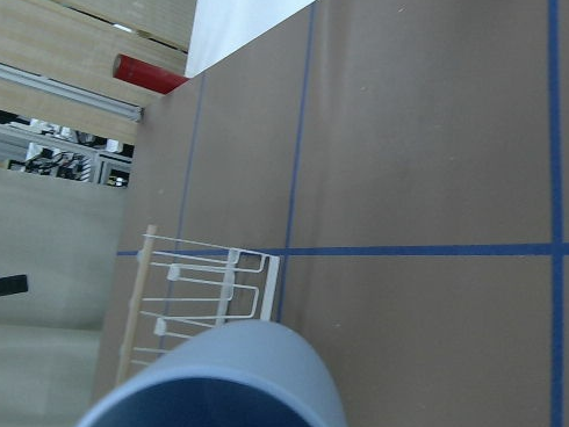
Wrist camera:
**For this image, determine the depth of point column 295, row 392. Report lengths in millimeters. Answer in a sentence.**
From the lens, point column 295, row 392 is about 138 mm away.

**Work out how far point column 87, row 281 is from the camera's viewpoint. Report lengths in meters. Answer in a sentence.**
From where the picture was taken, point column 87, row 281 is about 1.883 m away.

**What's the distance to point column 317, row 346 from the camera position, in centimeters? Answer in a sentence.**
The range from the camera to point column 317, row 346 is 66.8 cm.

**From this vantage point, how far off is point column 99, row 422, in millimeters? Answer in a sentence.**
Seen from the camera, point column 99, row 422 lies at a depth of 151 mm.

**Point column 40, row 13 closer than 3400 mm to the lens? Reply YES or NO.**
YES.

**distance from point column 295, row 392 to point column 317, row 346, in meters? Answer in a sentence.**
Taking depth into account, point column 295, row 392 and point column 317, row 346 are 0.545 m apart.

